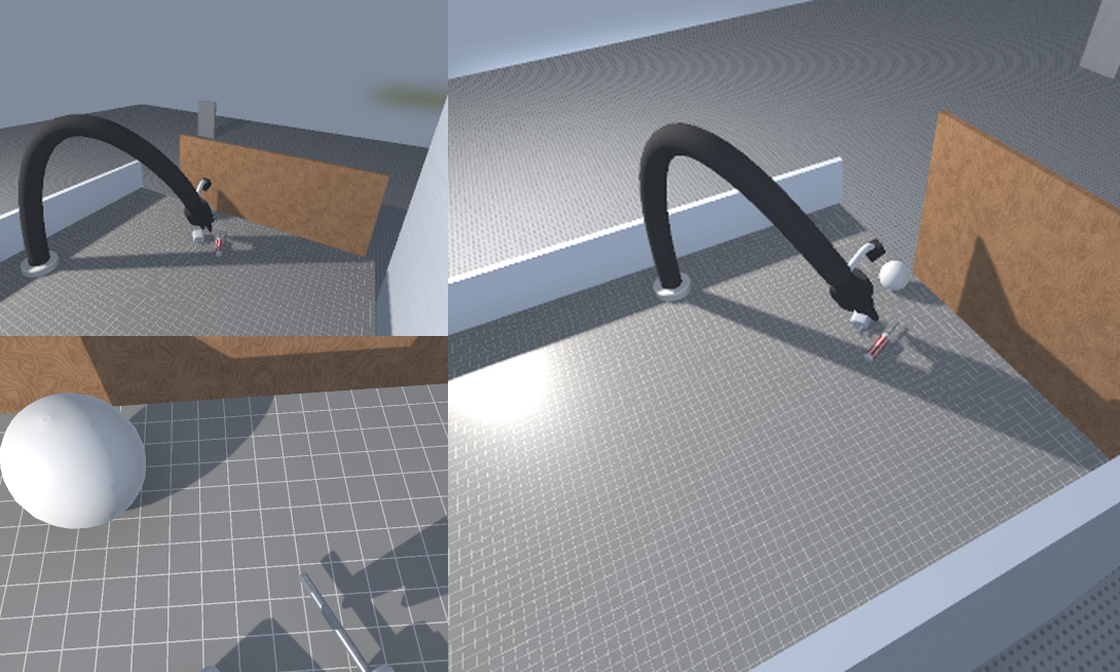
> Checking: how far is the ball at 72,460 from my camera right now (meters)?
0.168 metres.
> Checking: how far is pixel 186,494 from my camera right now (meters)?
0.227 metres.
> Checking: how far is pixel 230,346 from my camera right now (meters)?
0.614 metres.
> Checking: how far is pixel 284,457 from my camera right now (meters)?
0.235 metres.
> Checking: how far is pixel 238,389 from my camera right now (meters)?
0.696 metres.
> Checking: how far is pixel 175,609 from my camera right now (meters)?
0.196 metres.
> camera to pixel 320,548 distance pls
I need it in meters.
0.206 metres.
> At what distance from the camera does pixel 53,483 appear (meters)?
0.169 metres.
